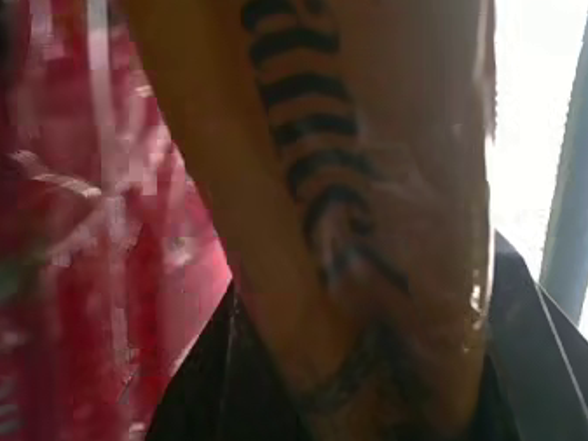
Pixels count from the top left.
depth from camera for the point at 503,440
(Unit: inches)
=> About 2.5in.
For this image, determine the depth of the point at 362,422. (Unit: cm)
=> About 5.8cm.
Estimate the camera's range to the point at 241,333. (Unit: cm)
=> About 6.9cm.
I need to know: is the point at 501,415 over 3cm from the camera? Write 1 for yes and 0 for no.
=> 1
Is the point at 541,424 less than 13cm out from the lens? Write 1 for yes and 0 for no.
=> 1
